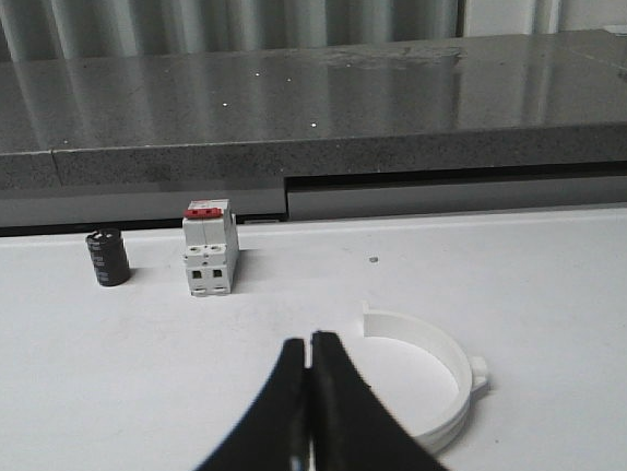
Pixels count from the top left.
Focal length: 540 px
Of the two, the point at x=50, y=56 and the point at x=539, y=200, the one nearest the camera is the point at x=539, y=200.
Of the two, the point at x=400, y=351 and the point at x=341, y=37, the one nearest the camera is the point at x=400, y=351.
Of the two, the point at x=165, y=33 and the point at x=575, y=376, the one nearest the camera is the point at x=575, y=376.
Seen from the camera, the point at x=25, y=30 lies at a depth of 40.6 in.
